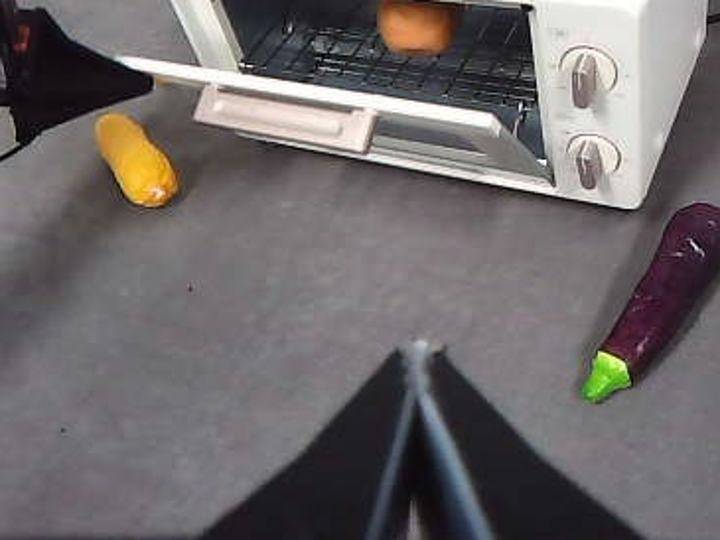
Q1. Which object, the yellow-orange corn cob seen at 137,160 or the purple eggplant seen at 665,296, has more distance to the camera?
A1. The yellow-orange corn cob

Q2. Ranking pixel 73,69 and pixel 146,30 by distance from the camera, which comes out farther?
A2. Pixel 146,30

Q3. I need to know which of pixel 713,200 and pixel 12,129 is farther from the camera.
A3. Pixel 12,129

